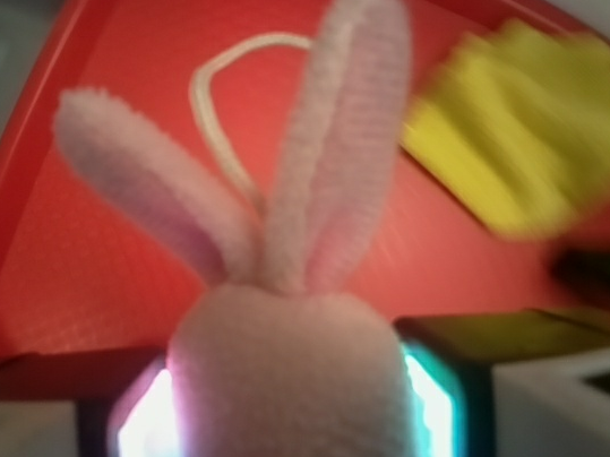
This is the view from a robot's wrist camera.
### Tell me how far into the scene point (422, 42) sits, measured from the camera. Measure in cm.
18.7 cm or so.

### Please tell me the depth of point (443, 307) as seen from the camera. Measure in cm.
Roughly 19.1 cm from the viewpoint.

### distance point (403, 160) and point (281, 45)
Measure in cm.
About 8.4 cm.

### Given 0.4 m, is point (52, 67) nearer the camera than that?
Yes.

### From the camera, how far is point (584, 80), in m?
Its depth is about 0.179 m.

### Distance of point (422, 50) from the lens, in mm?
Somewhere near 187 mm.

